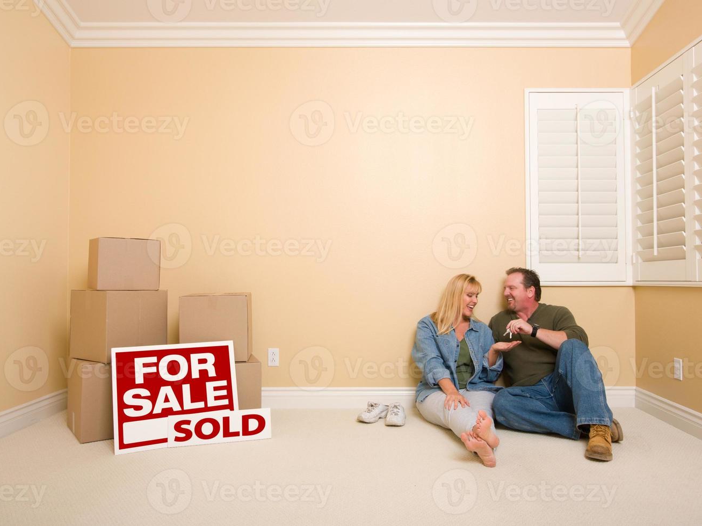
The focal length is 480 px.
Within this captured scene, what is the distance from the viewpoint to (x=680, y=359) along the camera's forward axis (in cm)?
258

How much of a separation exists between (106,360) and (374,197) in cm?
181

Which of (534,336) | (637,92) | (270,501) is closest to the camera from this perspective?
(270,501)

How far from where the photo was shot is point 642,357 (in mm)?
2951

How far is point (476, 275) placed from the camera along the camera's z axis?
10.2 feet

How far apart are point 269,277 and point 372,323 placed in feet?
2.42

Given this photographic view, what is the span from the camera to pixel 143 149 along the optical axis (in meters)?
3.15

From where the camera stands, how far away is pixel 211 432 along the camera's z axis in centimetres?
237

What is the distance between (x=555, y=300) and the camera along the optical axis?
3064 millimetres

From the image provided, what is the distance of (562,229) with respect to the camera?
3.06m

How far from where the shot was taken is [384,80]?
124 inches

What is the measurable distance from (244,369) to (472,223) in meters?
1.69

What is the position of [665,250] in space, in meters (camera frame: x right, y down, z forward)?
(1.79, -0.07, 2.69)

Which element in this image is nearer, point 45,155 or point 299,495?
point 299,495

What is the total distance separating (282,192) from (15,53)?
1.63 metres

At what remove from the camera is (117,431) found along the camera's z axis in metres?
2.23

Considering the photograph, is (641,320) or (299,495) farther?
(641,320)

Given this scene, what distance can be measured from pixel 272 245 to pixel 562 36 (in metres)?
2.33

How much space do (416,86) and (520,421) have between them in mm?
2146

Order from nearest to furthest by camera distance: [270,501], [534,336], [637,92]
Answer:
[270,501] → [534,336] → [637,92]

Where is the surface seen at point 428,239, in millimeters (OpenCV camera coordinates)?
(505, -156, 3104)

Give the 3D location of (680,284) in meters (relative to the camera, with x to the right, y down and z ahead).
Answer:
(1.78, 0.11, 2.55)

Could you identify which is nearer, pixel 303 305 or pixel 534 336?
pixel 534 336
